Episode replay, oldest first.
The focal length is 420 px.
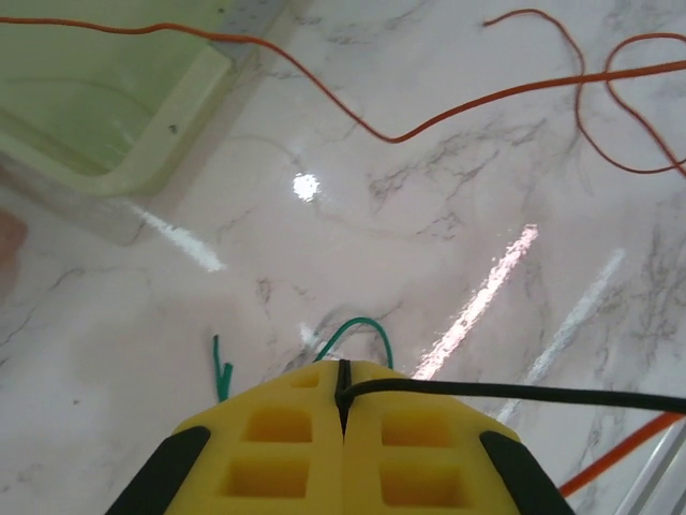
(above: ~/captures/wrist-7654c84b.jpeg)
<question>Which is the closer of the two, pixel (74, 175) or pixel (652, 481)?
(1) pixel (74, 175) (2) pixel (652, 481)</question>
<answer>1</answer>
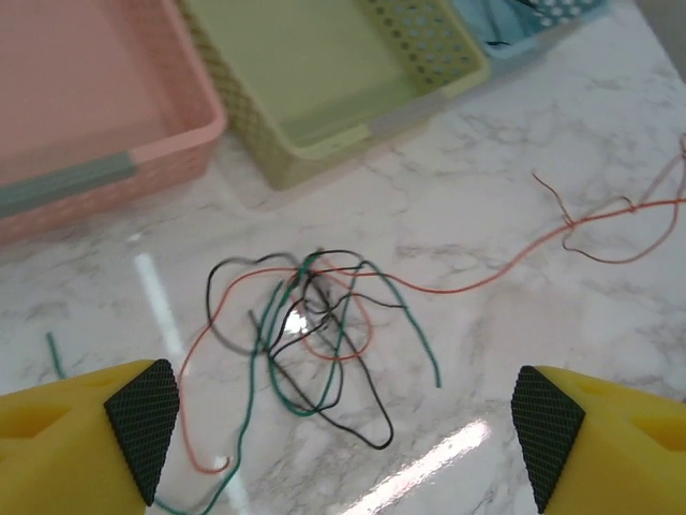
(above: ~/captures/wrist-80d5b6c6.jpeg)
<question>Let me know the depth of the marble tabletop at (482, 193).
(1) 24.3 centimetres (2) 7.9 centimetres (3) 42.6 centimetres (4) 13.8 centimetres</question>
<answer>3</answer>
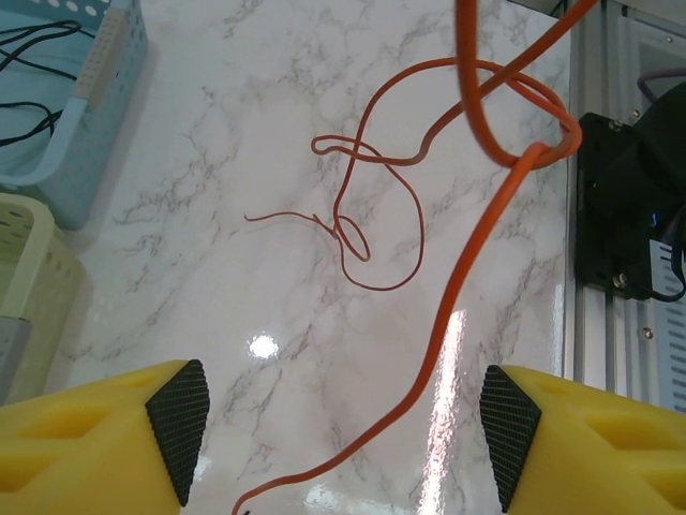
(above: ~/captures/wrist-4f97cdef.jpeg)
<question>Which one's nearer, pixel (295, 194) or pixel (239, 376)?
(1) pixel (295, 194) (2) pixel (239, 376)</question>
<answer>2</answer>
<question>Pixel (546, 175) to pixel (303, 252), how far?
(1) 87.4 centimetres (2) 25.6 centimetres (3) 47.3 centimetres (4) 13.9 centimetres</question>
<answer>2</answer>
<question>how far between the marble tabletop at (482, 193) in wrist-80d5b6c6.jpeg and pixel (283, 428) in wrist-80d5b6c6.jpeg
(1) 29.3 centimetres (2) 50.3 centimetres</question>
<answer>1</answer>
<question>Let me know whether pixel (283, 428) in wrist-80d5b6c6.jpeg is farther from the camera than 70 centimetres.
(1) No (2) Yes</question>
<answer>1</answer>
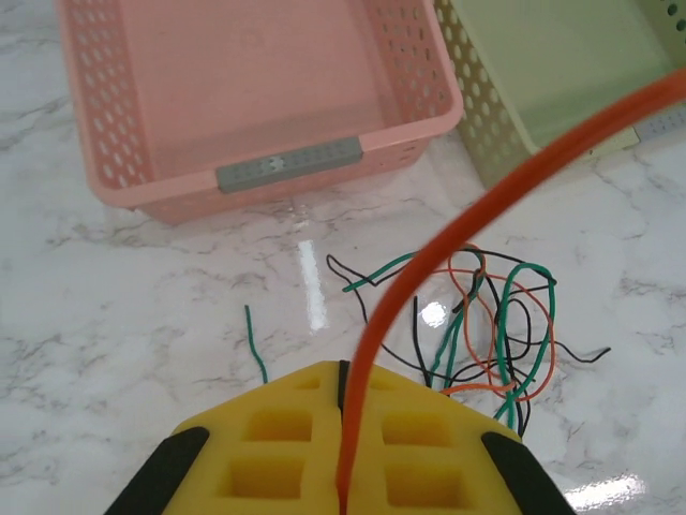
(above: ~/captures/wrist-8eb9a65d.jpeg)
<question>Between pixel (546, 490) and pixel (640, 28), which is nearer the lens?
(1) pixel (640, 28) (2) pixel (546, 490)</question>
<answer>2</answer>
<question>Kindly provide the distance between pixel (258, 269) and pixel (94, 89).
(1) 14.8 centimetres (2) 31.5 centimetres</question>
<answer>1</answer>
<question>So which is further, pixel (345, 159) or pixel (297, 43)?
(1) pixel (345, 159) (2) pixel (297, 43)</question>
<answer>2</answer>
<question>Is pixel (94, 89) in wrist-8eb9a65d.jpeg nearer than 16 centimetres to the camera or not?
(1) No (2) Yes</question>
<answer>1</answer>
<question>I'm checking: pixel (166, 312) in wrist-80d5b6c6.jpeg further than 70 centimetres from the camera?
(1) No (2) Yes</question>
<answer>1</answer>
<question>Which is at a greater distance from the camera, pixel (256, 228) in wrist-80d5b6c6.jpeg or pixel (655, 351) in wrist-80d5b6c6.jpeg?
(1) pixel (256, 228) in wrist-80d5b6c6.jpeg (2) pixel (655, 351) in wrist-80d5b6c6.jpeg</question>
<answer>2</answer>
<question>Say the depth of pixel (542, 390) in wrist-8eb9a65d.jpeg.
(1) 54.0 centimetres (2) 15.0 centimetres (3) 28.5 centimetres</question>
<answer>3</answer>
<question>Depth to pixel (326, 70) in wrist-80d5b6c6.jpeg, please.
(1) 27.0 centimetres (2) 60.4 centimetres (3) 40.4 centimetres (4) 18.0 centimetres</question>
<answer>3</answer>
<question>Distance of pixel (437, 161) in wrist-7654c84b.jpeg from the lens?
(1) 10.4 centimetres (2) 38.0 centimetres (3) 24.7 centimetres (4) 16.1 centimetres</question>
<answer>3</answer>
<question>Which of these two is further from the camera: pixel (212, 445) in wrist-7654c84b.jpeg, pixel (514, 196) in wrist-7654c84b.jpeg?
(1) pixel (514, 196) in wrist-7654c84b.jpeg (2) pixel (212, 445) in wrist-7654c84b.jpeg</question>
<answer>1</answer>
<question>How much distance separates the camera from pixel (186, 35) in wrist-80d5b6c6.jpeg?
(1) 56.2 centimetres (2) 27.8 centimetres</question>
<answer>2</answer>
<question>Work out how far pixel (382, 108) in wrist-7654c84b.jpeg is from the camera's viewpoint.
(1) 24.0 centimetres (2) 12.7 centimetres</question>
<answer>1</answer>
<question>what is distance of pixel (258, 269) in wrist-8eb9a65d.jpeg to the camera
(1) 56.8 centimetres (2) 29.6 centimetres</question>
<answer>2</answer>
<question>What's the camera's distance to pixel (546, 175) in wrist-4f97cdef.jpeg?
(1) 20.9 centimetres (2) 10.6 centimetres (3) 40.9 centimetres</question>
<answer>3</answer>
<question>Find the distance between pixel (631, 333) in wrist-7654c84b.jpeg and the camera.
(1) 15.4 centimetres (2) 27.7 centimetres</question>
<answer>2</answer>
